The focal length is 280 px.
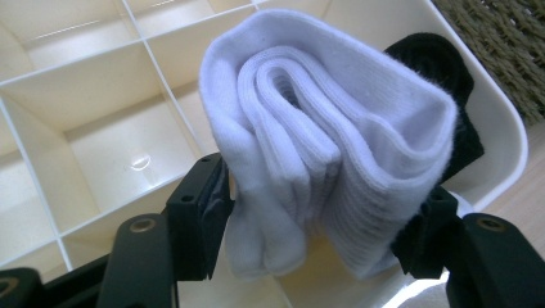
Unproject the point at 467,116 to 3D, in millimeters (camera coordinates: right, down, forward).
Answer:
(83, -16, 118)

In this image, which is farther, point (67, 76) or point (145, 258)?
point (67, 76)

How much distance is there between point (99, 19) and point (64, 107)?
0.070m

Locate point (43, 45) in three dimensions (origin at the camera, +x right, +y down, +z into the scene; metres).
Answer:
(-0.132, -0.063, 0.159)

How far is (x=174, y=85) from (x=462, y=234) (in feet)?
0.508

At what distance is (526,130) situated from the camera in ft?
0.715

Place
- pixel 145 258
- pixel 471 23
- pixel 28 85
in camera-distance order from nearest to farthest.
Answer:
pixel 145 258, pixel 28 85, pixel 471 23

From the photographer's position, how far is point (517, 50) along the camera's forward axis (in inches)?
6.87

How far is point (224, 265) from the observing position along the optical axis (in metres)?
0.146

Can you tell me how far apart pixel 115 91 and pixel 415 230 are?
14.6 cm

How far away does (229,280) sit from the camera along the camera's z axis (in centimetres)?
14.5

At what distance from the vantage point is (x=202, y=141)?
0.534 ft

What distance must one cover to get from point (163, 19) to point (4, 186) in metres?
0.128

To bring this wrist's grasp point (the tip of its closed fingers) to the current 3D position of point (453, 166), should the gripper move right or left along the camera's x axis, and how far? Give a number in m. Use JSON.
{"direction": "right", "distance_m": 0.063}

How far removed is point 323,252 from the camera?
15.6cm

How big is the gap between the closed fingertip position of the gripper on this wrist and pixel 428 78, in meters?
0.073

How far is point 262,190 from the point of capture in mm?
73

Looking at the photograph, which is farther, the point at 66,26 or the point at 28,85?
the point at 66,26

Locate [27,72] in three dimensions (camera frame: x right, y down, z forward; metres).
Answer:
(-0.130, -0.043, 0.147)

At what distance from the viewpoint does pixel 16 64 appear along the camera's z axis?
5.57 inches

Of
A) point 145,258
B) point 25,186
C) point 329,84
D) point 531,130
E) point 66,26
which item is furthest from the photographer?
point 531,130

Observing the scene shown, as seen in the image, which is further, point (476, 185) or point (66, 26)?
point (66, 26)

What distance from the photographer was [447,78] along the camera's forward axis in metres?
0.121

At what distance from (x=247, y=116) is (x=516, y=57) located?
0.653 feet

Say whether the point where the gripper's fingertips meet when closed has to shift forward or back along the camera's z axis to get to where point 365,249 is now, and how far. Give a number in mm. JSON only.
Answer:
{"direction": "back", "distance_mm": 35}

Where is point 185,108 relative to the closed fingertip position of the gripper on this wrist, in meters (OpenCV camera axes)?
(-0.062, -0.035, 0.052)

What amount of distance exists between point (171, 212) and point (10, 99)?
0.098m
